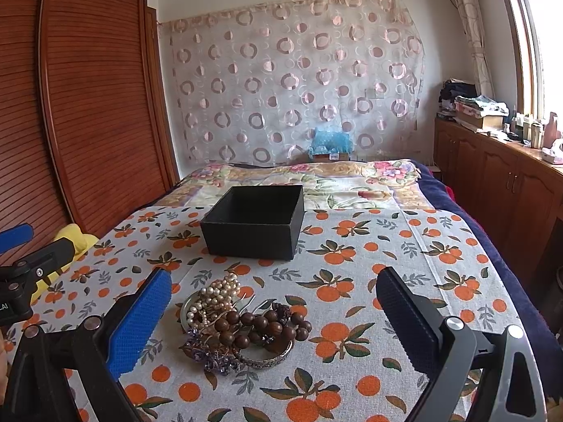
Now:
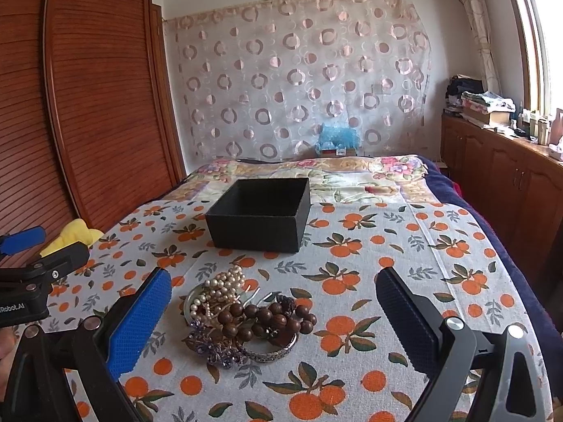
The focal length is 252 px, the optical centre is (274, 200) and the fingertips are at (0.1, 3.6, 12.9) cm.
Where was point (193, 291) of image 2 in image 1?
[189, 299]
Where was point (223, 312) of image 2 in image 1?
[219, 320]
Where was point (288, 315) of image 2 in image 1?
[284, 323]
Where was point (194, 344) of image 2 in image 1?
[192, 351]
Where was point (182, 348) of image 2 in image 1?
[179, 355]
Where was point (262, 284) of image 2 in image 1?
[257, 291]
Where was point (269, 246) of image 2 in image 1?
[263, 253]
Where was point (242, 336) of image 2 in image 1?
[239, 343]
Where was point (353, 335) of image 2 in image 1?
[347, 341]
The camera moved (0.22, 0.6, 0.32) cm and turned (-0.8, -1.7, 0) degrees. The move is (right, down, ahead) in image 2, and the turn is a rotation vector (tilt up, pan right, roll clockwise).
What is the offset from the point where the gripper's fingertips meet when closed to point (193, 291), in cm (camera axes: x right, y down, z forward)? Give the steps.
Match in image 1: (189, 299)
Lens distortion: too large to triangulate
Depth by eye ≈ 26.3 cm
Right of the camera ≈ -9.2 cm
Down from the camera ≈ 10.4 cm
From the fingertips = (right, down, depth) - fingertips = (-9.2, 10.4, 26.3) - (0.1, 3.6, 12.9) = (-9.3, 6.8, 13.4) cm
Between the fingers? no
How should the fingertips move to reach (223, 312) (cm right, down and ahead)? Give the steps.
Match in image 1: (219, 320)
Lens distortion: too large to triangulate
Depth by eye ≈ 20.7 cm
Right of the camera ≈ -4.6 cm
Down from the camera ≈ 10.1 cm
From the fingertips = (right, down, depth) - fingertips = (-4.6, 10.1, 20.7) - (0.1, 3.6, 12.9) = (-4.7, 6.5, 7.8) cm
Between the fingers? no
